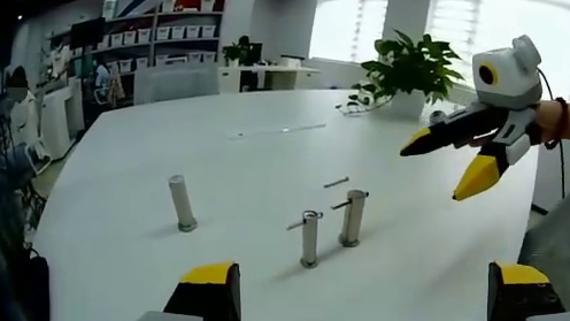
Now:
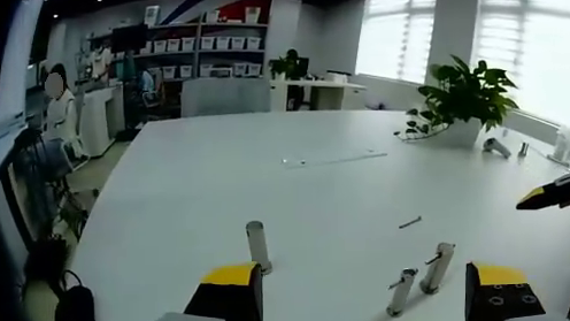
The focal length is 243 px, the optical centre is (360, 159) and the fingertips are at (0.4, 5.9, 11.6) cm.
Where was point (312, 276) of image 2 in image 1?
[233, 230]
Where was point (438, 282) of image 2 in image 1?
[356, 234]
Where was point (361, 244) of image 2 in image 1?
[284, 201]
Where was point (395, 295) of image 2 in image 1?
[304, 243]
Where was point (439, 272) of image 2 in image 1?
[354, 222]
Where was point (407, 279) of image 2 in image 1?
[309, 220]
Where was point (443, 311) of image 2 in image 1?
[361, 261]
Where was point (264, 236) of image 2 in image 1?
[186, 190]
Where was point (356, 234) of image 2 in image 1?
[281, 193]
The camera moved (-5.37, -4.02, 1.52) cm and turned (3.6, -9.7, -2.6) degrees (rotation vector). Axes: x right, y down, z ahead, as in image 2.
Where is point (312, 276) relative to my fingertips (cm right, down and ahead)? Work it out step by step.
Same point in image 1: (233, 230)
Lens distortion: too large to triangulate
Estimated depth ≈ 25.4 cm
Right of the camera ≈ -5.6 cm
Down from the camera ≈ 13.5 cm
From the fingertips = (right, down, depth) − fingertips = (-5.6, 13.5, 25.4) − (0.4, 5.9, 11.6) = (-6.0, 7.6, 13.8) cm
Between the fingers? no
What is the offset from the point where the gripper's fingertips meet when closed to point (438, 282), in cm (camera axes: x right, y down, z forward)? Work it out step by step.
Same point in image 1: (356, 234)
Lens distortion: too large to triangulate
Estimated depth ≈ 24.3 cm
Right of the camera ≈ 8.9 cm
Down from the camera ≈ 14.0 cm
From the fingertips = (right, down, depth) − fingertips = (8.9, 14.0, 24.3) − (0.4, 5.9, 11.6) = (8.5, 8.1, 12.7) cm
Between the fingers? no
